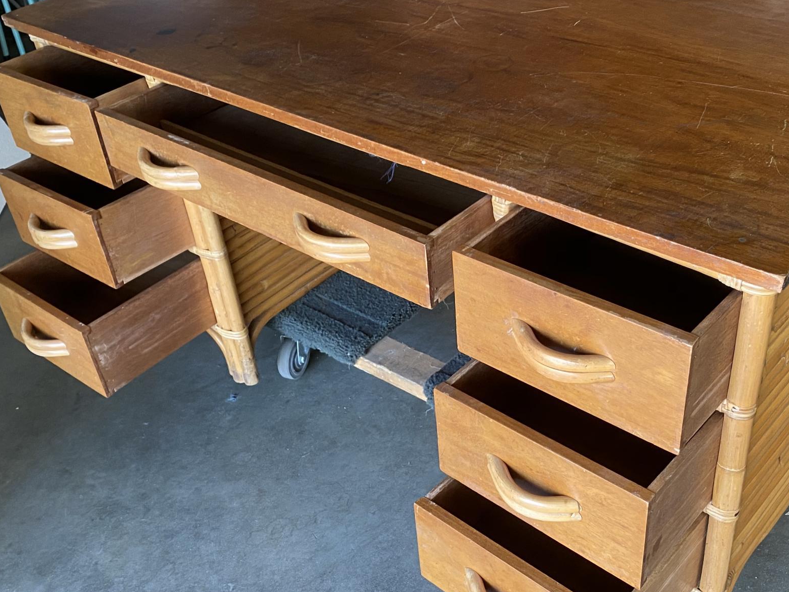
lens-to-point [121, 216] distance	2.25 m
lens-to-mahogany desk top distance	1.91 m
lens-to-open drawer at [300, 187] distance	1.94 m
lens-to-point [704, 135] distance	1.74 m
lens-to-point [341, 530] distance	2.36 m
